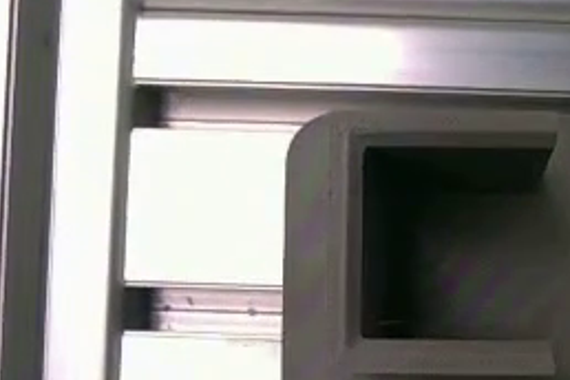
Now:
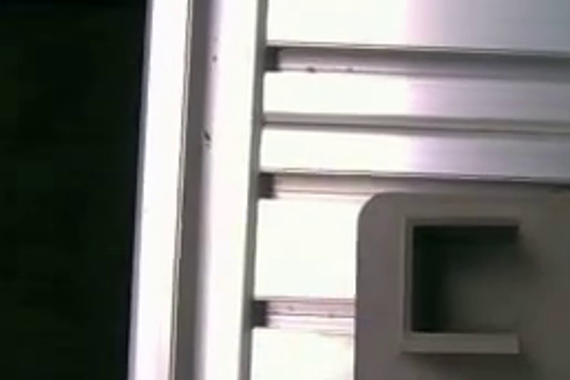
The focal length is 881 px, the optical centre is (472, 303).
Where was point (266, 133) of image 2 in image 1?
[144, 25]
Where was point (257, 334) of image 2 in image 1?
[131, 341]
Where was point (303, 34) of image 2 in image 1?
out of view
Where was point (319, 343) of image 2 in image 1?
[229, 354]
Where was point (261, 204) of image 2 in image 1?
[137, 134]
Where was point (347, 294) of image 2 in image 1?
[274, 277]
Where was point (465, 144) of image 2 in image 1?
[457, 40]
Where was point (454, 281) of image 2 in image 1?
[435, 258]
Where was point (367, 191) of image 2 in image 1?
[304, 115]
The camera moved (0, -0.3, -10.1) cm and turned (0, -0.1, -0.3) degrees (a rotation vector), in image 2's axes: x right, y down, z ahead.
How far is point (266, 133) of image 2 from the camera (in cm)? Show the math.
In image 1: (144, 25)
Lens distortion: small
Without the rotation = (144, 25) rotated by (0, 0.1, 0.3) degrees = (147, 23)
Parallax in x = 147 - 266 = -119 px
Pixels from centre = 147 - 472 = -325 px
Depth = (focal length * move right - pixels from centre * move ahead) / parallax = (881 * 0 - (-325) * (-10.1)) / (-119) = (0 - 3282.5) / (-119) = -3282.5 / (-119) = 27.6 cm
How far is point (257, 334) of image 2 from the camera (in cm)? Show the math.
In image 1: (131, 341)
Lens distortion: small
Without the rotation = (131, 341) rotated by (0, 0.1, 0.3) degrees = (133, 339)
Parallax in x = 133 - 257 = -124 px
Pixels from centre = 133 - 472 = -339 px
Depth = (focal length * move right - pixels from centre * move ahead) / parallax = (881 * 0 - (-339) * (-10.1)) / (-124) = (0 - 3423.9) / (-124) = -3423.9 / (-124) = 27.6 cm
